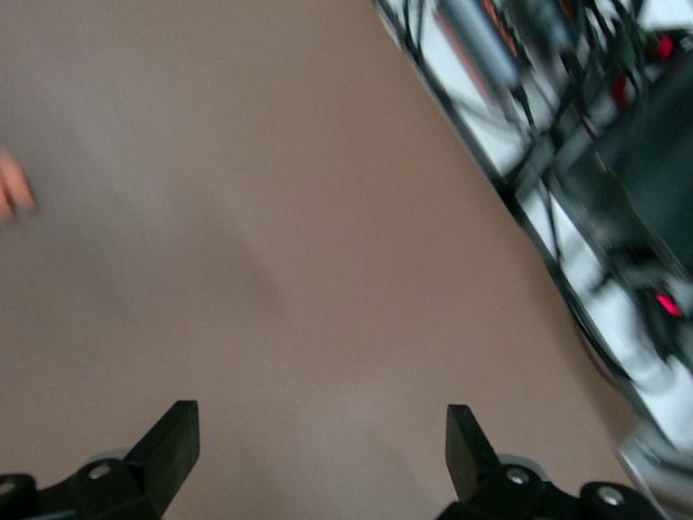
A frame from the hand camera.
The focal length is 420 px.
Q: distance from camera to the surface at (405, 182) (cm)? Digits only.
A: 32.0
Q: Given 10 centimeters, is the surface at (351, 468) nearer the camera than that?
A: No
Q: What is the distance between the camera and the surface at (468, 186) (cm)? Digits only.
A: 33.9
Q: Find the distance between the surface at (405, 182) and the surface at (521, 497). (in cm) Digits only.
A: 25.1
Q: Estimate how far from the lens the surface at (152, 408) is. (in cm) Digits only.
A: 24.6
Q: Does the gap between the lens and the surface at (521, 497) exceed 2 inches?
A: Yes
